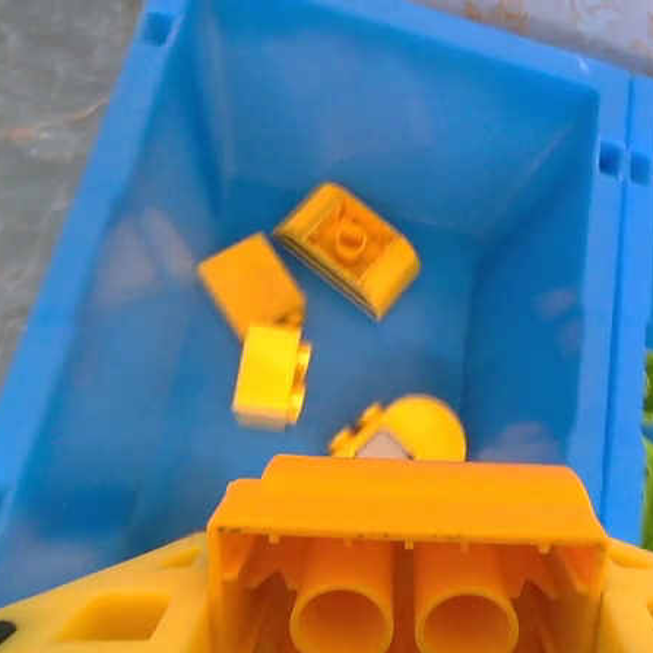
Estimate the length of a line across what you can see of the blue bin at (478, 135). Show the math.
Real size ≈ 15.2 cm
Edges: (33, 312), (609, 347)
Apparent size = √((609 - 33)² + (347 - 312)²) = 577 px
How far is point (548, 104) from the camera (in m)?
0.197
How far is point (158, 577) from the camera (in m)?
0.074
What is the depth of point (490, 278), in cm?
26.1
